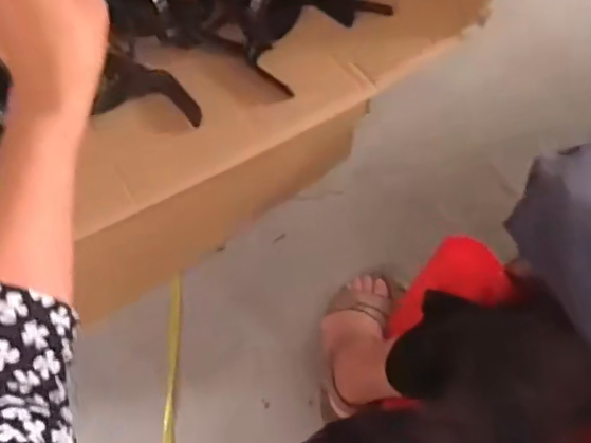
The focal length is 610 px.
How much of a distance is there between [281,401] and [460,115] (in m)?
0.644

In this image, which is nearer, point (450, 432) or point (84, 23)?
point (84, 23)

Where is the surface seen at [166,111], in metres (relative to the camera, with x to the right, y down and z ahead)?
(-0.125, -0.107, 0.585)

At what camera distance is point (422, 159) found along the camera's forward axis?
109.9 centimetres

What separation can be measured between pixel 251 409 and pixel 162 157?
44.6cm

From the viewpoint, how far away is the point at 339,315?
885 mm

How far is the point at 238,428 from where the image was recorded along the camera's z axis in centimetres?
85.5

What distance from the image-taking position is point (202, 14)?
60.9 centimetres

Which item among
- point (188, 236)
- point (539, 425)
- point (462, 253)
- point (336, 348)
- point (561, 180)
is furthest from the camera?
point (188, 236)

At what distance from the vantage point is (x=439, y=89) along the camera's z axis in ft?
4.018

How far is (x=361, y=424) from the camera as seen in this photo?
57.3cm

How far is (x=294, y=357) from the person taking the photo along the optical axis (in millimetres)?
891

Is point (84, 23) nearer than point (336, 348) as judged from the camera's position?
Yes

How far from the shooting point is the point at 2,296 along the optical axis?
1.164 feet

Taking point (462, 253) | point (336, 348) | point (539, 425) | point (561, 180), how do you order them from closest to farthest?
1. point (561, 180)
2. point (539, 425)
3. point (462, 253)
4. point (336, 348)

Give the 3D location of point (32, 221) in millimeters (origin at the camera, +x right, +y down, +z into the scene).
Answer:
(-169, 0, 387)

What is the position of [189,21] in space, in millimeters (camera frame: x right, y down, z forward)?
(-105, -199, 596)

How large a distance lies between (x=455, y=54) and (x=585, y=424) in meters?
0.845

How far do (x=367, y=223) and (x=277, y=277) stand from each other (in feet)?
0.562

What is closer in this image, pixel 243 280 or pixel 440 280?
pixel 440 280

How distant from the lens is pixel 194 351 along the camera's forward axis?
2.915 feet

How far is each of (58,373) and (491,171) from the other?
78.8 cm

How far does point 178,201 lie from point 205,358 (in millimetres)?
242
